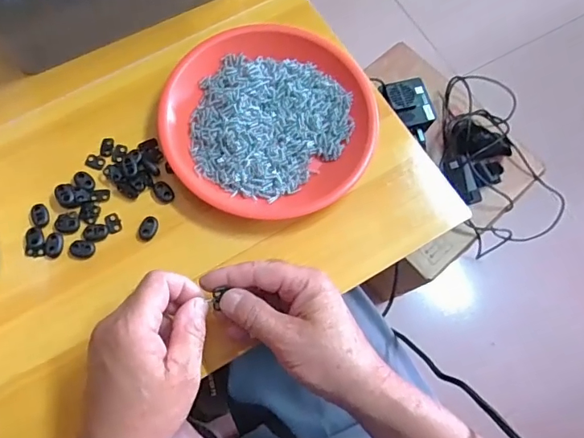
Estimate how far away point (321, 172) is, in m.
0.43
